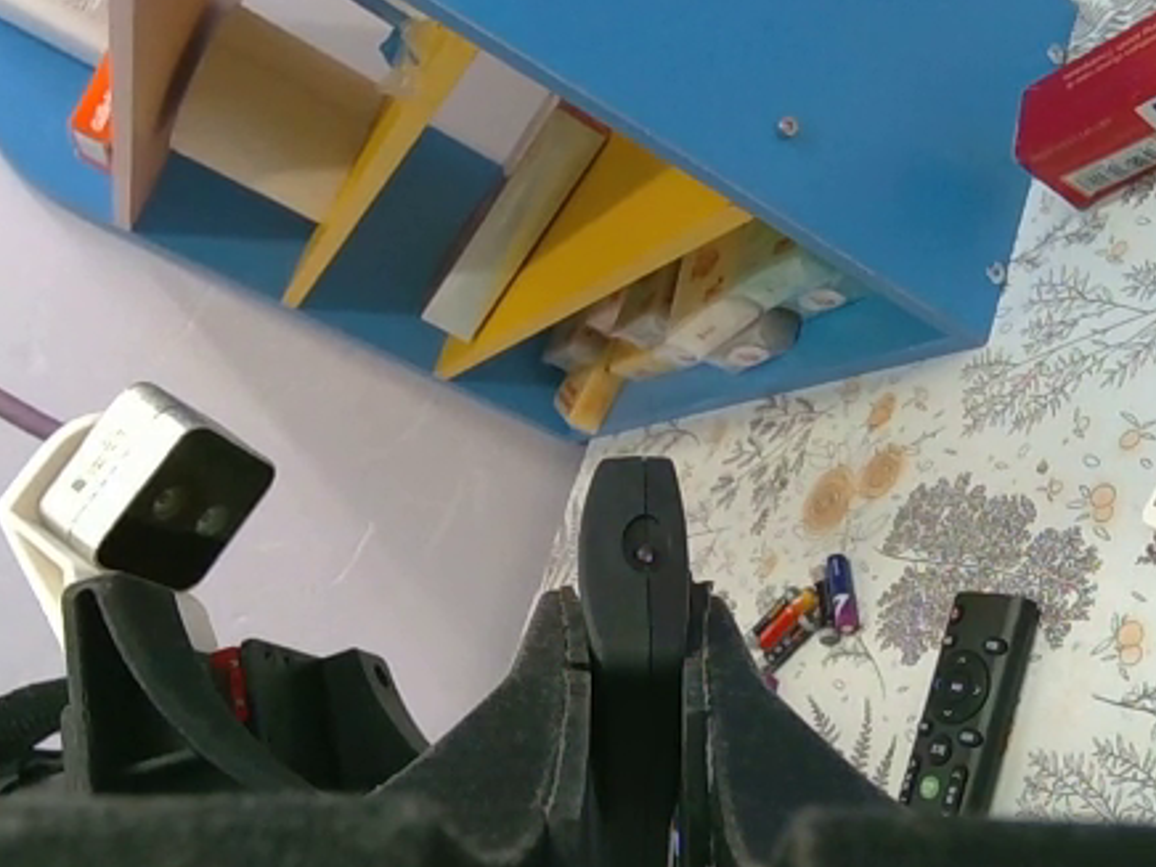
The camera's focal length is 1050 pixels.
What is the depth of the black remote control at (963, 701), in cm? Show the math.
Physical size ≈ 3.4 cm
Edge pixels: (929, 692), (1011, 714)
Size in pixels = √((1011 - 929)² + (714 - 692)²) = 85 px
Distance = focal length · physical size / size in pixels = 1050 · 3.4 / 85 = 42.0 cm
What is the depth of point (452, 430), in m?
0.890
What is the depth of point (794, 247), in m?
0.554
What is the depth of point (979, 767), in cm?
38.3
